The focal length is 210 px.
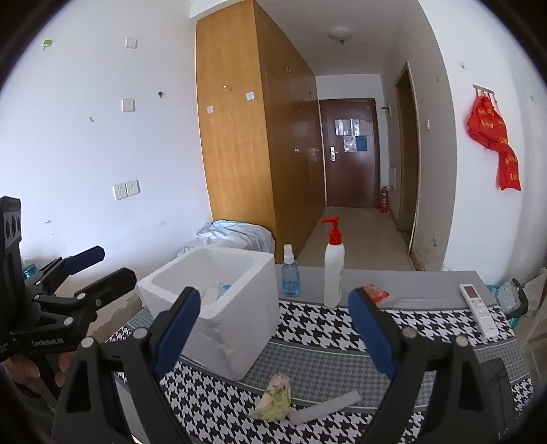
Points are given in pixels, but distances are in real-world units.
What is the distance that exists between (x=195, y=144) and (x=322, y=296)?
1.505 metres

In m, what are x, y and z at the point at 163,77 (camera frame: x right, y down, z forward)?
(-0.787, -1.106, 1.026)

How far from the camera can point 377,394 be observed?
217 millimetres

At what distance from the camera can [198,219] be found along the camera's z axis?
160.5 centimetres

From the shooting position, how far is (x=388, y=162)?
10.296 feet

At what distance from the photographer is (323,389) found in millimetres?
251

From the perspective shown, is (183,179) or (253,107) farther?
(183,179)

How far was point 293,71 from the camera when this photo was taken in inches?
71.37

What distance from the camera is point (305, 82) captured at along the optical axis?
234.2 centimetres

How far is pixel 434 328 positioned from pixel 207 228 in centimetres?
163.1

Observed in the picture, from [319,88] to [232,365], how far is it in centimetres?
408.0

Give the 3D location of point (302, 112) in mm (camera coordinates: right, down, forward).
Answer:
(336, -1428, 2187)

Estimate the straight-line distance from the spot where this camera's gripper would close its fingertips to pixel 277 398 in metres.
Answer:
0.211

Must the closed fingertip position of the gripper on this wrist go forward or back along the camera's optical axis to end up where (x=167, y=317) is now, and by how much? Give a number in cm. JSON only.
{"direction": "back", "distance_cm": 5.0}

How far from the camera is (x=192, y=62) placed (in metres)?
1.227

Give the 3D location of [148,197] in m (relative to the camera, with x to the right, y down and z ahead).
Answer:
(-0.791, -0.220, 1.148)

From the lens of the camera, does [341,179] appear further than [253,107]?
Yes

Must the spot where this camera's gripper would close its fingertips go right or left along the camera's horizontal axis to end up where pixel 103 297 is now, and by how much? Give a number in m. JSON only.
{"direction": "left", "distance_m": 0.116}

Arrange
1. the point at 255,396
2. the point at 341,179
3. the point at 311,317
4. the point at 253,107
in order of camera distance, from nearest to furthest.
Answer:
the point at 255,396 → the point at 311,317 → the point at 253,107 → the point at 341,179

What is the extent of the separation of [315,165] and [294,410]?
10.047ft

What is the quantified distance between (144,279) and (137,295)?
1054mm

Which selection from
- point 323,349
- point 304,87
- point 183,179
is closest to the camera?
point 323,349

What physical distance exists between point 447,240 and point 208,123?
1948 mm

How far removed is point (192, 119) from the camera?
54.89 inches

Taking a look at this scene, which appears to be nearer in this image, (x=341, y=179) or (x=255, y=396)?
(x=255, y=396)

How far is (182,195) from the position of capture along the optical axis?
142.3 centimetres

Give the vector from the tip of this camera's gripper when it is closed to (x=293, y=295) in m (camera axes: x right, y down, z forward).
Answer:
(0.046, 0.116, 0.359)
